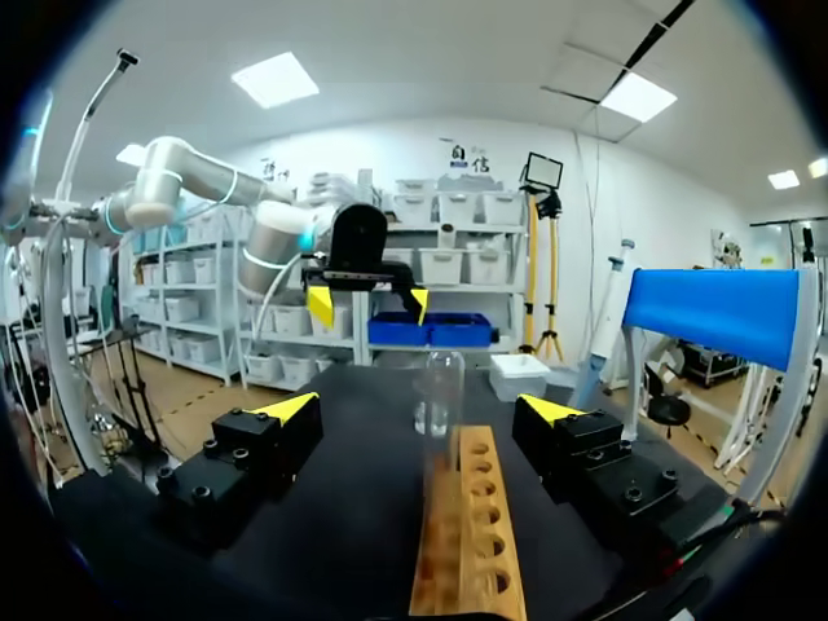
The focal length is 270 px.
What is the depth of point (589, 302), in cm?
225.5
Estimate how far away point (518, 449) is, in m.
0.344
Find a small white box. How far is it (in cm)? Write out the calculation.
Position in the image: (441, 264)
Endpoints: (422, 266), (461, 266)
Apparent size = 461 - 422 = 39 px
True size: about 25.3 cm
Distance = focal length * true size / apparent size = 270 * 25.3 / 39 = 175.2 cm
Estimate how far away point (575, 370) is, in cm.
55.9
